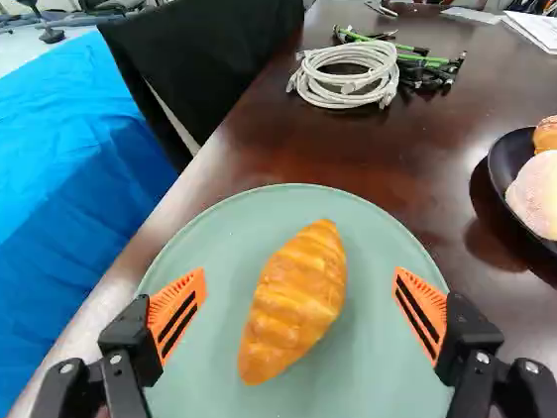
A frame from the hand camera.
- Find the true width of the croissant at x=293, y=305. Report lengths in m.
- about 0.063 metres
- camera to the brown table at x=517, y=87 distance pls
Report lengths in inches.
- about 16.6 inches
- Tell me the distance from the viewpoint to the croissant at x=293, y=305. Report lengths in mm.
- about 162 millimetres
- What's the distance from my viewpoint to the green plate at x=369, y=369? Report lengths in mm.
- about 170 millimetres
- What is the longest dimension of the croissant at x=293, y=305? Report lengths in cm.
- about 13.1 centimetres
